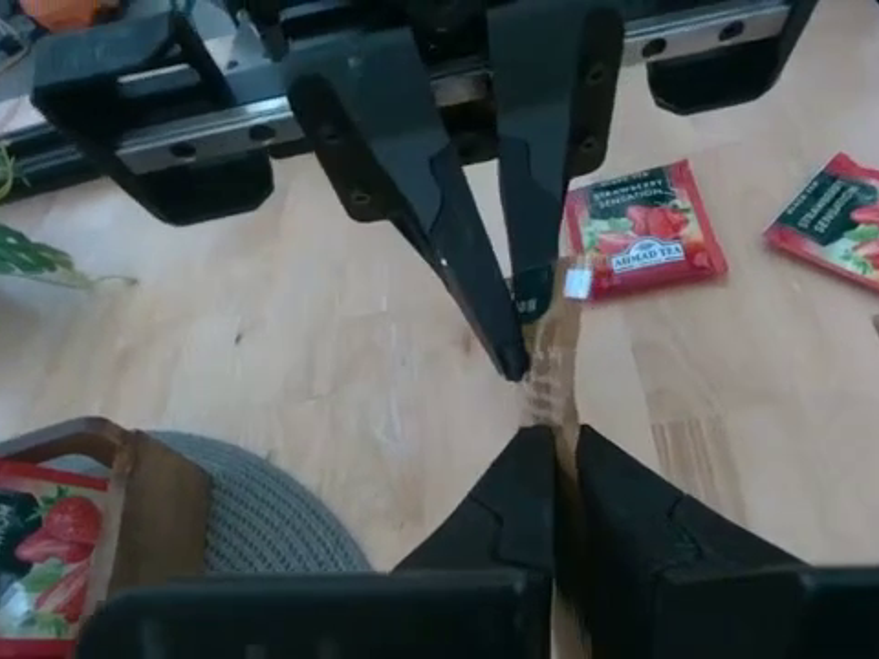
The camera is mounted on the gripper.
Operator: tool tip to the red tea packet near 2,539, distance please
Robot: From the fingertips, the distance to the red tea packet near 2,539 comes to 20.6 cm.
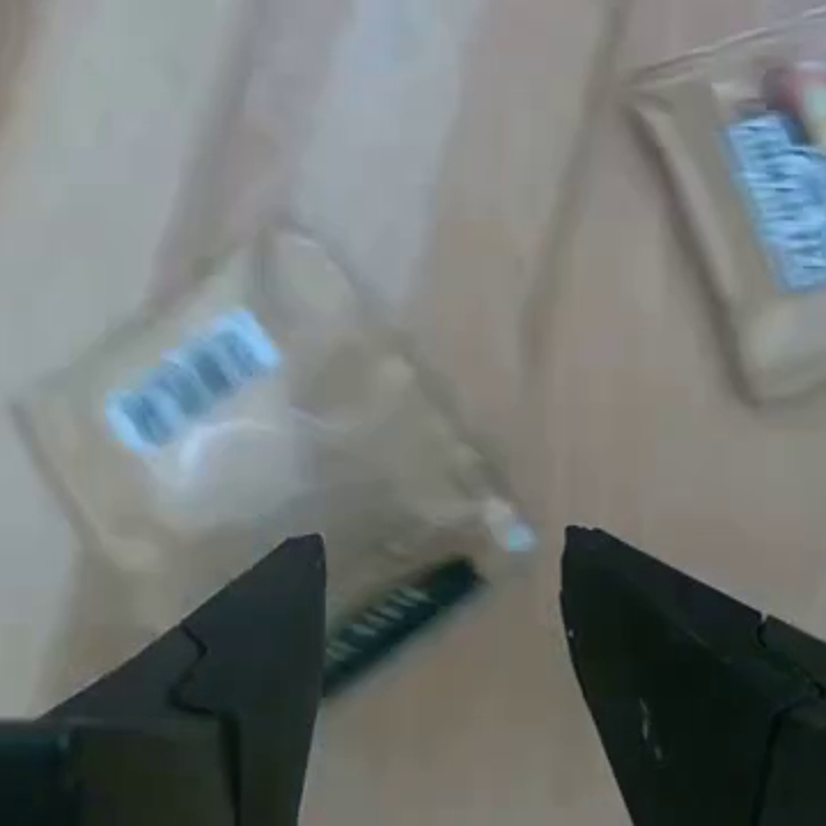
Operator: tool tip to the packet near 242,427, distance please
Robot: From the fingertips, the distance to the packet near 242,427 comes to 4.5 cm.
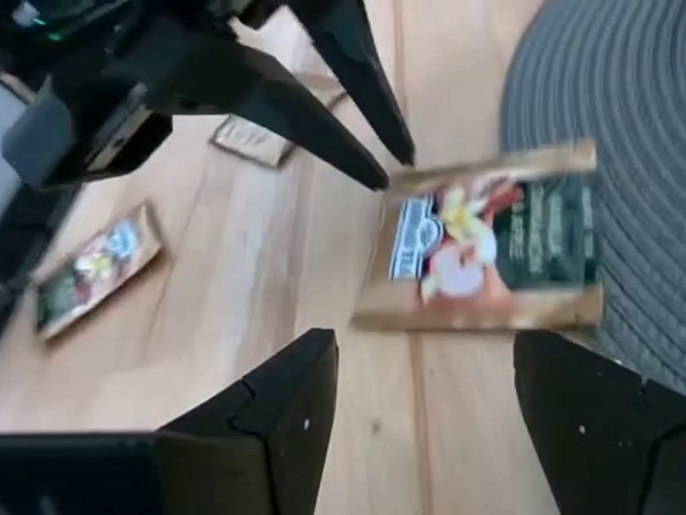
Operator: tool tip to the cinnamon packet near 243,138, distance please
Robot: From the fingertips, the distance to the cinnamon packet near 243,138 comes to 19.3 cm.
